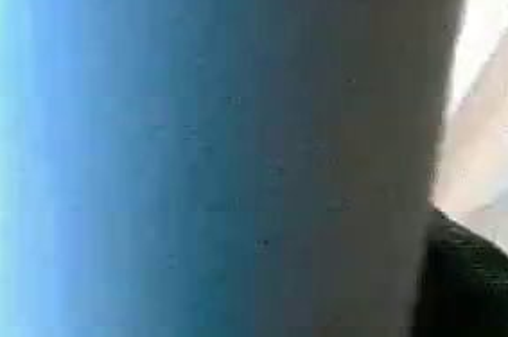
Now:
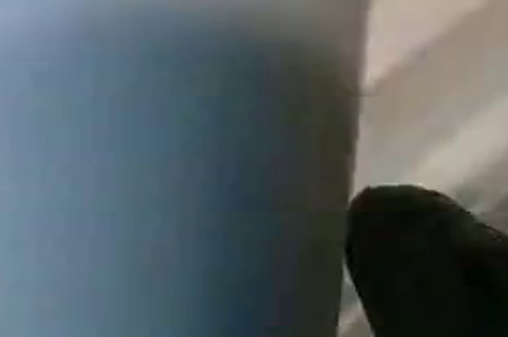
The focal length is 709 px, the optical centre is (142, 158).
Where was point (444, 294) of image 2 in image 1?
on the gripper
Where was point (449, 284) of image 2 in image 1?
on the gripper
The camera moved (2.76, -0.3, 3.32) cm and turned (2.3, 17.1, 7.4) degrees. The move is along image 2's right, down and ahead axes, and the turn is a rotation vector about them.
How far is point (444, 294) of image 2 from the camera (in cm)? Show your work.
In image 1: it moves with the camera, so can't triangulate
Depth ≈ 7.7 cm
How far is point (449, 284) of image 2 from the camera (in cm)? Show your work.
In image 1: it moves with the camera, so can't triangulate
Depth ≈ 7.7 cm
